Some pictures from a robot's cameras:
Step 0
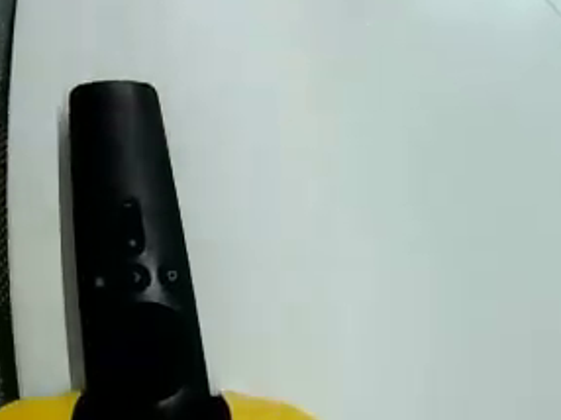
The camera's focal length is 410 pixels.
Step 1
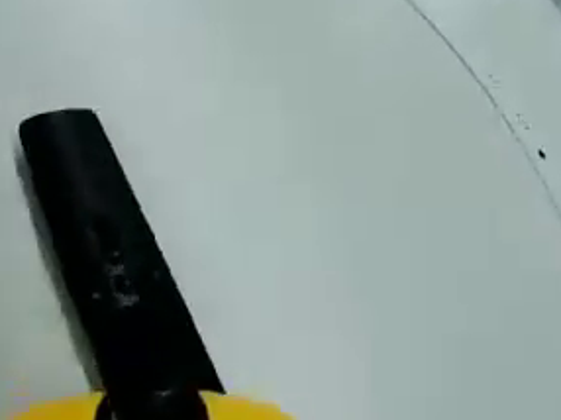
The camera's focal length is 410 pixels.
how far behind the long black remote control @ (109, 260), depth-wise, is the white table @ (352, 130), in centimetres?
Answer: 10.0 centimeters
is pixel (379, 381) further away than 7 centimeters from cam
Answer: Yes
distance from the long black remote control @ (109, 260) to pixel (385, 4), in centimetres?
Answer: 31.1 centimeters
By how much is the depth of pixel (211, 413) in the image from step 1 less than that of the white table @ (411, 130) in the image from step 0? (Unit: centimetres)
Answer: 11.2 centimeters
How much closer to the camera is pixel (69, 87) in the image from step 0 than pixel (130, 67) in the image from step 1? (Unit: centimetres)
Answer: 3.3 centimeters
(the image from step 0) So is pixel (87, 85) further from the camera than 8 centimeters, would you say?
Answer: Yes
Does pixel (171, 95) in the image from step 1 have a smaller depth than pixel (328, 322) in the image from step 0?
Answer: No
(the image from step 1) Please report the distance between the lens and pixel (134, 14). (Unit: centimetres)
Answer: 22.0 centimeters
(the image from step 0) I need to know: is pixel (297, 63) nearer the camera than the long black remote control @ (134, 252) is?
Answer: No
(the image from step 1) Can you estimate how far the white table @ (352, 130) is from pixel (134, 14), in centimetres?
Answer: 14.6 centimeters
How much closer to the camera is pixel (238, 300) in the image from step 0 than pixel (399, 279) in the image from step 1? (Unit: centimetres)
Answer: 4.5 centimeters
